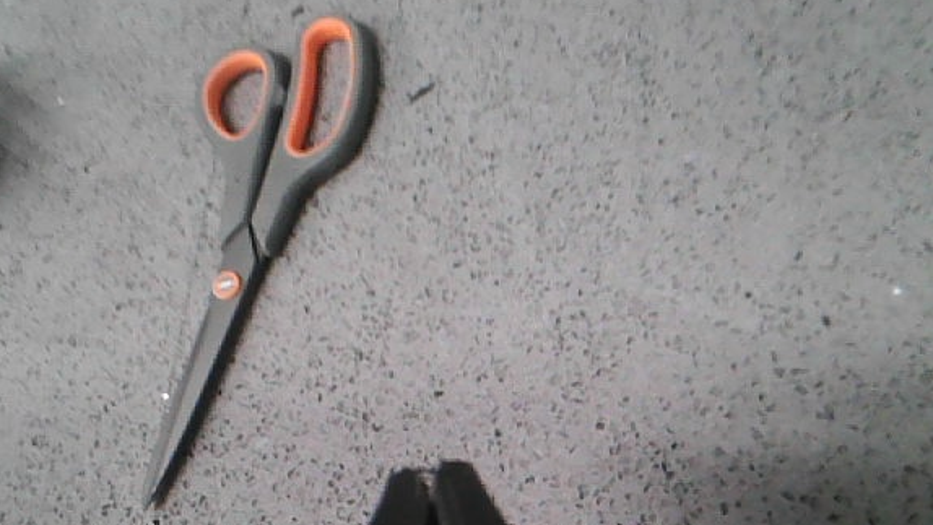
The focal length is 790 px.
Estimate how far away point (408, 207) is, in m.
0.284
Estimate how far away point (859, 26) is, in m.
0.249
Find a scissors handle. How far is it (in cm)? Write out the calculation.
Pixel: (301, 166)
Endpoints: (300, 211), (351, 20)
Size in pixels = √((351 − 300)² + (211 − 20)²) = 198 px
Physical size ≈ 8.1 cm
Distance = focal length × physical size / size in pixels = 790 × 8.1 / 198 = 32.3 cm
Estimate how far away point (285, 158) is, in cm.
29.9
